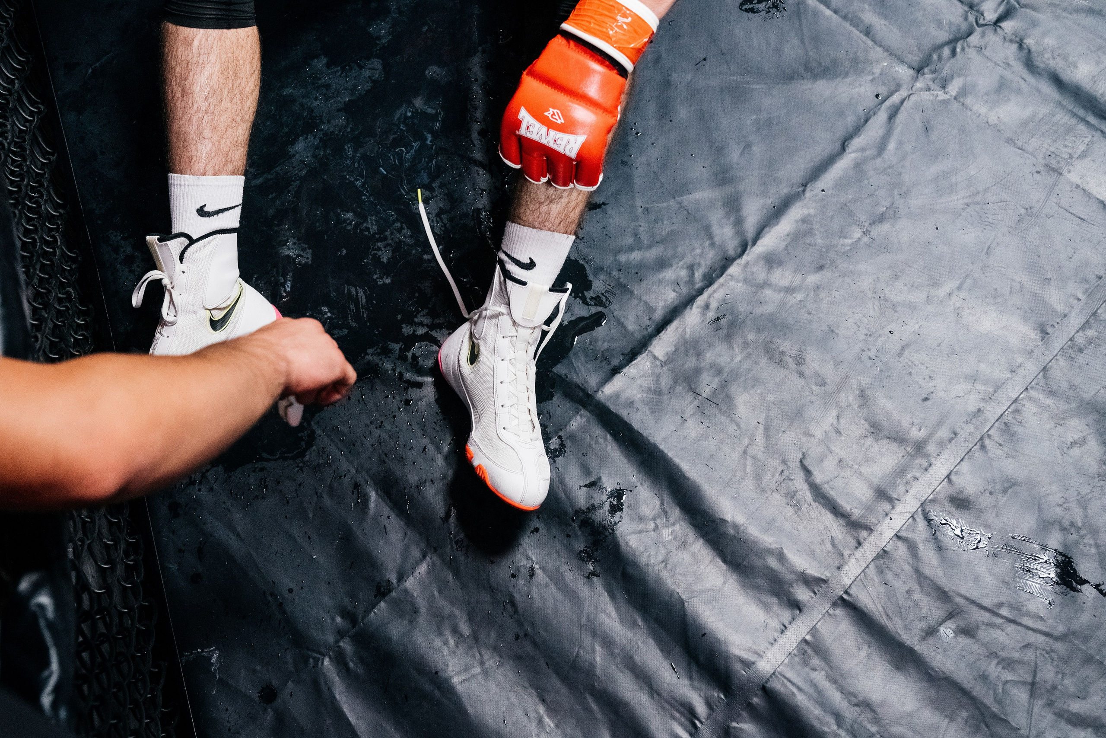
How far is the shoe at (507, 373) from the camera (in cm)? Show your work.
Edge pixels: (537, 283), (515, 507)
True span across the line of sight ≈ 26.7 cm
Apparent span = √((537 - 515)² + (507 - 283)²) = 225 px
Focal length ≈ 1320 px
Depth = focal length · true span / apparent span = 1320 · 26.7 / 225 = 156.6 cm
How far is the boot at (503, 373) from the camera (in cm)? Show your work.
Edge pixels: (536, 283), (513, 506)
True span across the line of sight ≈ 26.6 cm
Apparent span = √((536 - 513)² + (506 - 283)²) = 224 px
Depth = focal length · true span / apparent span = 1320 · 26.6 / 224 = 156.8 cm
